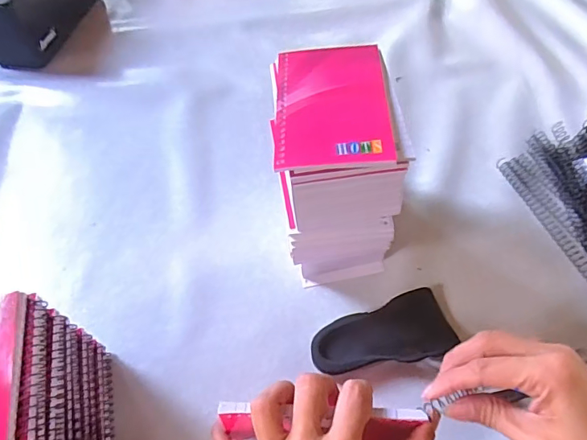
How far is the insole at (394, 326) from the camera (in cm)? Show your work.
Edges: (315, 366), (444, 316)
Real span ≈ 11.7 cm
Span in the image = √((444 − 315)² + (366 − 316)²) = 138 px
Focal length ≈ 460 px
Depth = focal length × real span / span in the image = 460 × 11.7 / 138 = 39.0 cm
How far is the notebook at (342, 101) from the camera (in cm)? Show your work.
Edges: (272, 127), (394, 127)
Real span ≈ 8.9 cm
Span in the image = 394 − 272 = 122 px
Depth = focal length × real span / span in the image = 460 × 8.9 / 122 = 33.6 cm
